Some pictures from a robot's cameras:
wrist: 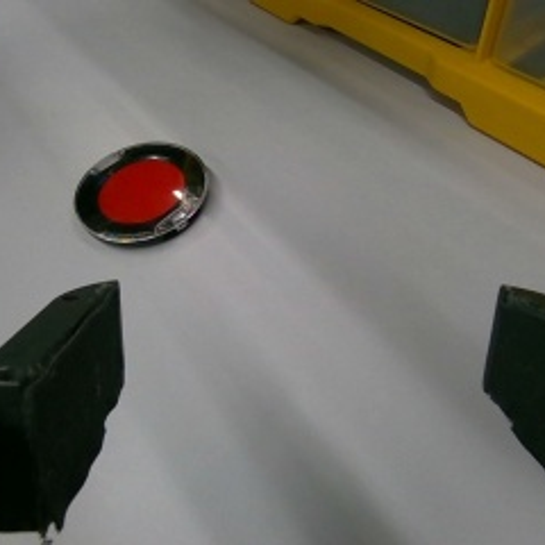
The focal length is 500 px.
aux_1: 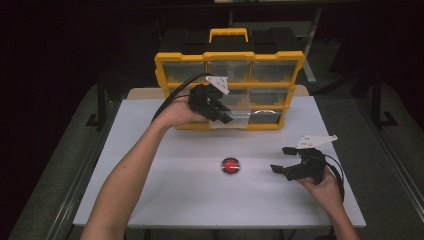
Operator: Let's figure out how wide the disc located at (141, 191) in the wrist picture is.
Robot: 6.2 centimeters.
